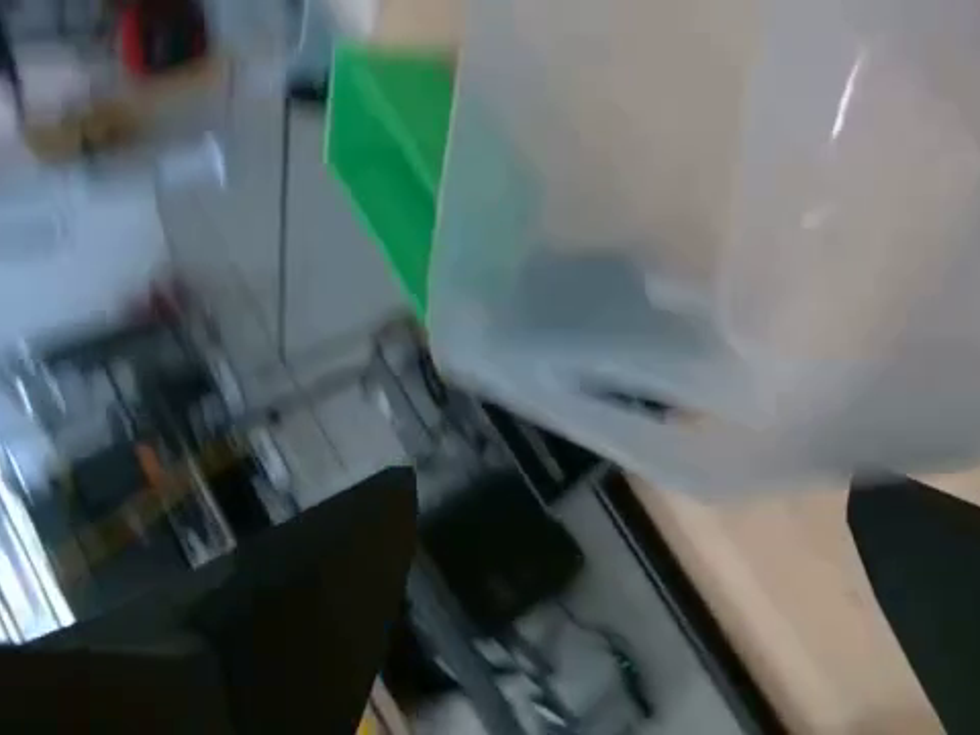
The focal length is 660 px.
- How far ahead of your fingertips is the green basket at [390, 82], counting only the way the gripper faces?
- Something like 33.2 centimetres.
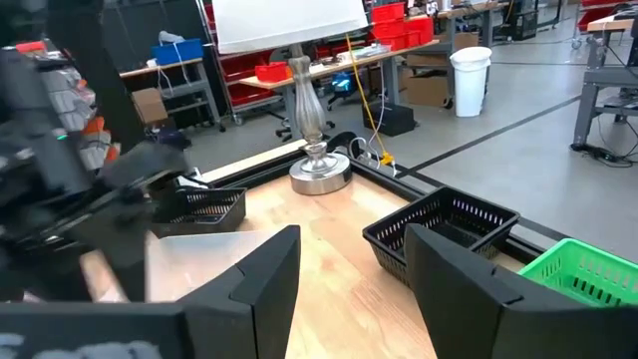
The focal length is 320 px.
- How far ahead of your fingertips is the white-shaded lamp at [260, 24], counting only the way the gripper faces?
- Something like 39.9 centimetres.
